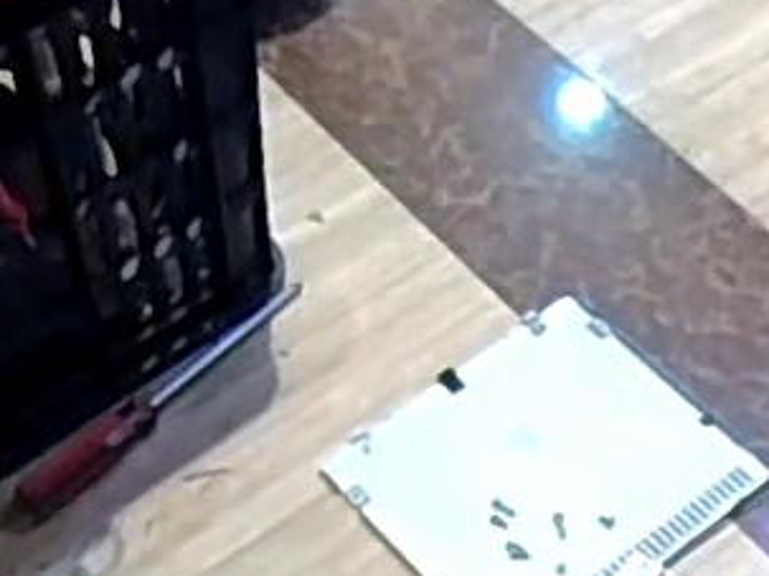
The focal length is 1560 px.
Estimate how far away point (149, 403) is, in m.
0.81
